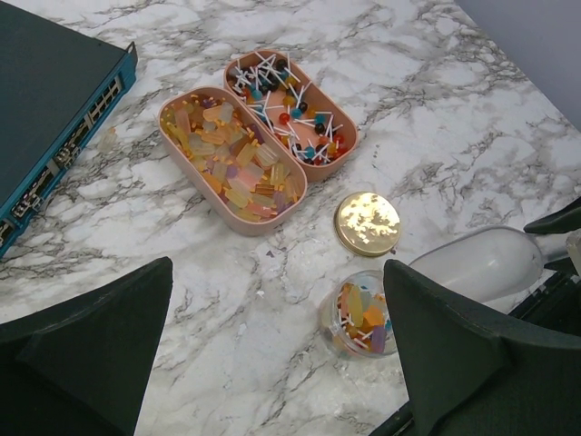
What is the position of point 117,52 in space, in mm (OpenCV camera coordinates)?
(-209, -203, 419)

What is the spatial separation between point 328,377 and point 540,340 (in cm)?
32.9

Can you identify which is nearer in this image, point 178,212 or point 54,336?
point 54,336

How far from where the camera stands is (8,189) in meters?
0.331

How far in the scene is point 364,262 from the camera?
0.425m

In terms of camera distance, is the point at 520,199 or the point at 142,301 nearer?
the point at 142,301

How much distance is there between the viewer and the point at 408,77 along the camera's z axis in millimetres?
574

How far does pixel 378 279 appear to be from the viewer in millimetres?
399

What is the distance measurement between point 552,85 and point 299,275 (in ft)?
1.981

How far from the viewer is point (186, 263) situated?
0.381m

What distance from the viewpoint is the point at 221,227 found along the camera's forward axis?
40.6 cm

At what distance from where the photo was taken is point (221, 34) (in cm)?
52.8

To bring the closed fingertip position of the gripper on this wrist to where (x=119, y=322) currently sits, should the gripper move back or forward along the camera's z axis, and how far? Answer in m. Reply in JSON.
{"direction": "back", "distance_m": 0.046}

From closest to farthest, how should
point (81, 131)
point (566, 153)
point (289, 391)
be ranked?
1. point (289, 391)
2. point (81, 131)
3. point (566, 153)

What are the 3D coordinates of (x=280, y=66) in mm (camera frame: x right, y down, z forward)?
(-17, -209, 477)

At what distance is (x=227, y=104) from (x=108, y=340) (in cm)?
37.3

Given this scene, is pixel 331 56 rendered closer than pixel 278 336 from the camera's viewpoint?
No

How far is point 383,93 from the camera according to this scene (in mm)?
548

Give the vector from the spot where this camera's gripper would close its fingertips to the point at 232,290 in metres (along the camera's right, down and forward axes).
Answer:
(-0.058, 0.053, 0.231)

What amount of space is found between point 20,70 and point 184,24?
0.758ft

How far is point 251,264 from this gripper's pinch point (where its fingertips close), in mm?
251

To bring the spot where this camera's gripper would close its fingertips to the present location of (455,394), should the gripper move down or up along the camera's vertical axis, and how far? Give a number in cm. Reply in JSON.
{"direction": "down", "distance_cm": 2.2}

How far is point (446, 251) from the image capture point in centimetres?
30.2

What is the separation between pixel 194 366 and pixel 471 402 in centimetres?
31.5

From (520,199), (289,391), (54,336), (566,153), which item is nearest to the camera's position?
(54,336)

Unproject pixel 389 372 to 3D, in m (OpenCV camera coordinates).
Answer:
(0.103, 0.161, 0.379)
